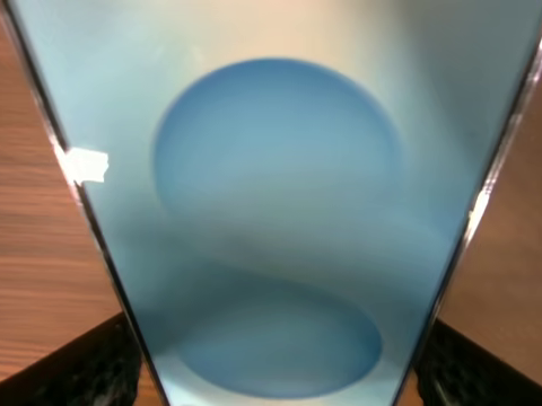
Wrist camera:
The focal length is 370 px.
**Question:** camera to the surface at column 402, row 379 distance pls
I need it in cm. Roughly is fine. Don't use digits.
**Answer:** nine centimetres

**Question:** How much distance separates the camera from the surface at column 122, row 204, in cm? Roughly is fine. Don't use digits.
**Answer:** seven centimetres

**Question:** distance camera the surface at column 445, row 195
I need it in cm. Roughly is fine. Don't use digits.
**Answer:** seven centimetres

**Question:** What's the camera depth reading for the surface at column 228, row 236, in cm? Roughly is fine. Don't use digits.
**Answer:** seven centimetres

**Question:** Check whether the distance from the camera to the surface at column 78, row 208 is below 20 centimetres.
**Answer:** yes

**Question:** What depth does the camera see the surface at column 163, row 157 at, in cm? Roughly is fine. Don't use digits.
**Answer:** seven centimetres

